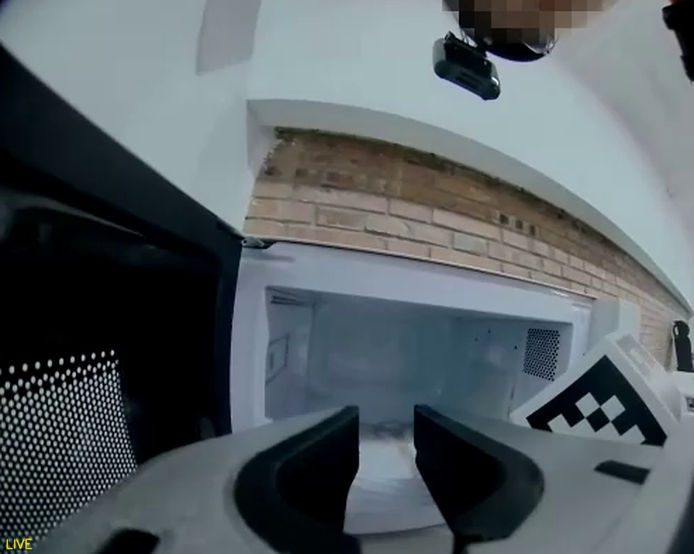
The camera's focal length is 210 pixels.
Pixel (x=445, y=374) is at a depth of thirty-seven centimetres.
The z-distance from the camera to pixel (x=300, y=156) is fifty-six centimetres.
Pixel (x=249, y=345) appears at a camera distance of thirteen centimetres.
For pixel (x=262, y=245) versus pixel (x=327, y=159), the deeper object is pixel (x=327, y=159).
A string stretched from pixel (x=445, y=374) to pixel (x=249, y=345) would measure thirty-nine centimetres.
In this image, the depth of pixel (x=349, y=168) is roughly fifty-six centimetres.
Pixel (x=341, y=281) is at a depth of fourteen centimetres.
